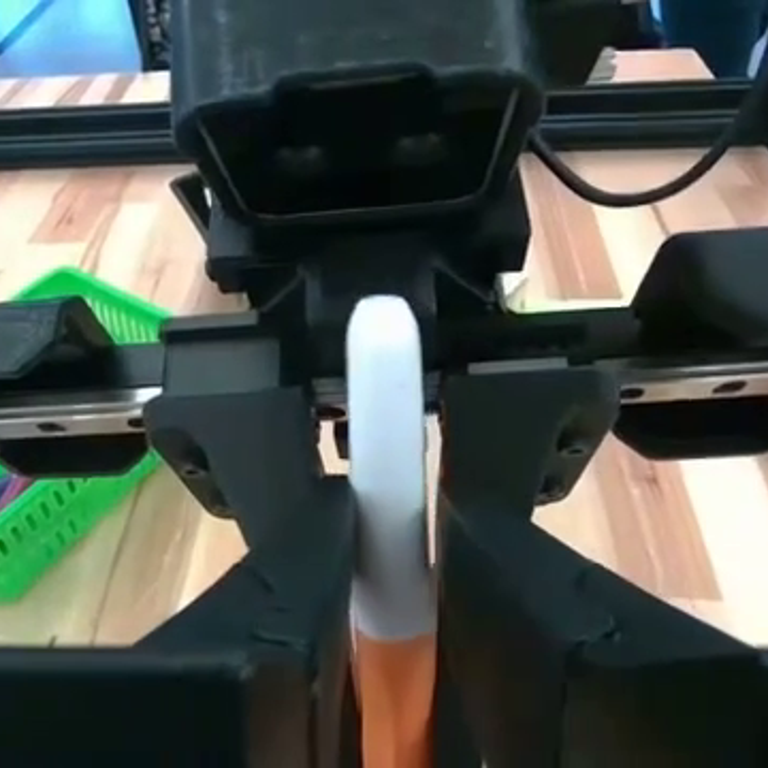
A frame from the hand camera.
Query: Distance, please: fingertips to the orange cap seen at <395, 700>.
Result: 1.1 inches
